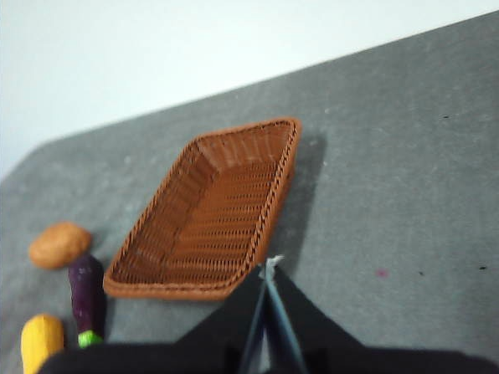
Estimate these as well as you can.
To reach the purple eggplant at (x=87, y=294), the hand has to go left.
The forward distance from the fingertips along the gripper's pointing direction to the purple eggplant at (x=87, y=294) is 28 centimetres.
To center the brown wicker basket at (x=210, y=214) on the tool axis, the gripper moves 9 centimetres to the left and 14 centimetres down.
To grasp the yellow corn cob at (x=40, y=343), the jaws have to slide left.
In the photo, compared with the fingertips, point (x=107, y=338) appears lower.
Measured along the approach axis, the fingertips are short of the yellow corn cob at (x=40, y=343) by 23 centimetres.
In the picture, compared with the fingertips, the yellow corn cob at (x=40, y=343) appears lower.
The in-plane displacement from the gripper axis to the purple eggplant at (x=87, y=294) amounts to 23 centimetres to the left and 21 centimetres down.
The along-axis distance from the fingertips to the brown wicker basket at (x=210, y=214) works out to 38 centimetres.
